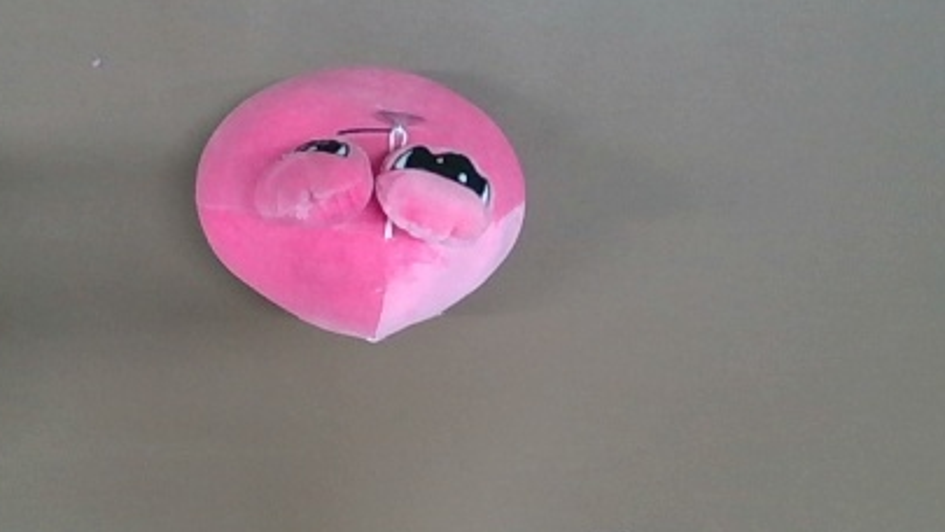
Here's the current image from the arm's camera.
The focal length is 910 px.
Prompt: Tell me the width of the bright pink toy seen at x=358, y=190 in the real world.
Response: 16.7 cm.

